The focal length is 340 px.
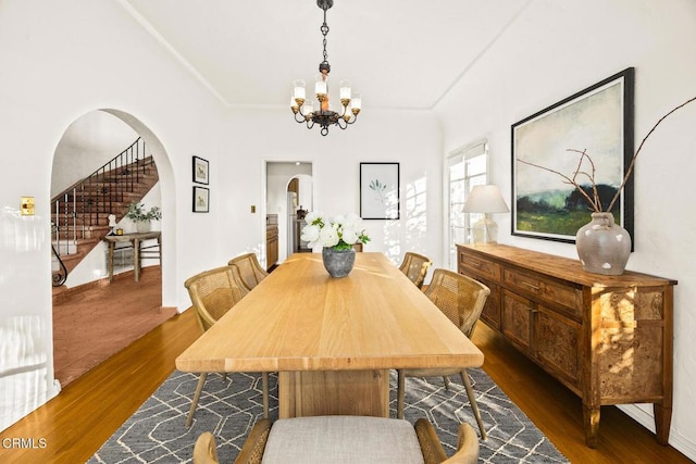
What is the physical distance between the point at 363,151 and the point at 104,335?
4048 mm

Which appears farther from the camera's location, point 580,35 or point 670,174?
point 580,35

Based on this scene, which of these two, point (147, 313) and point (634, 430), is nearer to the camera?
point (634, 430)

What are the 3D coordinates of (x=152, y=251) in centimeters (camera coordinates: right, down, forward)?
(-392, 39, 680)

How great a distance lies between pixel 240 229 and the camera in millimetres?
5402

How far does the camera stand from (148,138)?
3439 mm

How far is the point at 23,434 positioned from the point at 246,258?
1.62 metres

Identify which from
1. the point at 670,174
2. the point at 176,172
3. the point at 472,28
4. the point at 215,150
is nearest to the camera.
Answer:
the point at 670,174

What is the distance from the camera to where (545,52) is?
2742 millimetres

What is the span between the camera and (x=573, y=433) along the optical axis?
184 cm

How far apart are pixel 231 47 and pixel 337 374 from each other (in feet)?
11.1

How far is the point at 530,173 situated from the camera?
301 cm

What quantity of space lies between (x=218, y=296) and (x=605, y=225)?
2.20m

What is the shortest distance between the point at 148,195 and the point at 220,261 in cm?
319

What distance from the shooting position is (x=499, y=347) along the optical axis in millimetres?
3004

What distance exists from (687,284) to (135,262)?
661 centimetres

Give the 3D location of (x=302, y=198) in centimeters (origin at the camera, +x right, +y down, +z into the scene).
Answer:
(-157, -118, 1182)

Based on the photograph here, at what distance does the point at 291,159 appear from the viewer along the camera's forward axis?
5.31 metres

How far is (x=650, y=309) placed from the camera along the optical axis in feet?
5.53

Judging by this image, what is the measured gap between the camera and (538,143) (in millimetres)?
2861

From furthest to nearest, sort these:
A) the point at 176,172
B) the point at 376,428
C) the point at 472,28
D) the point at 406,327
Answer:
1. the point at 176,172
2. the point at 472,28
3. the point at 406,327
4. the point at 376,428

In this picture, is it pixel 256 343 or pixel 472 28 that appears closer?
pixel 256 343

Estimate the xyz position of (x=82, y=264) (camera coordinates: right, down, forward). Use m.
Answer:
(-4.12, 0.51, 5.25)
